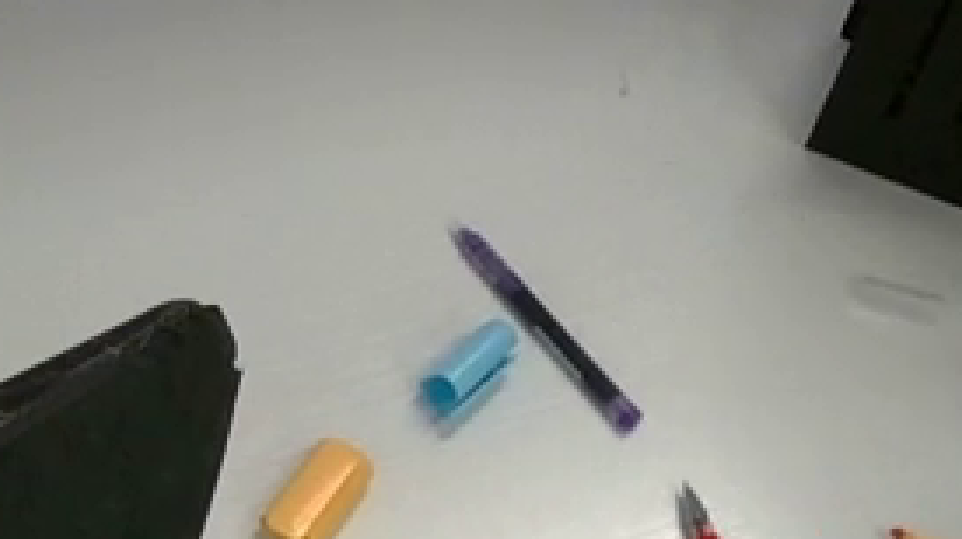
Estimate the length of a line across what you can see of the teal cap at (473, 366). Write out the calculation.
Real span ≈ 4.3 cm
Opposite edges: (431, 409), (513, 327)
Apparent span = √((513 − 431)² + (409 − 327)²) = 116 px
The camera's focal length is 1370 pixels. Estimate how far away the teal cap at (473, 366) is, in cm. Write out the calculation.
Distance from the camera = focal length × real span ÷ apparent span = 1370 × 4.3 ÷ 116 = 50.8 cm
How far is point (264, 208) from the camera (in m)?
0.562
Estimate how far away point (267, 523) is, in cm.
45.3
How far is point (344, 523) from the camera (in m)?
0.475
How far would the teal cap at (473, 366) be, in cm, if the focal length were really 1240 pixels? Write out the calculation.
Distance from the camera = focal length × real span ÷ apparent span = 1240 × 4.3 ÷ 116 = 46.0 cm
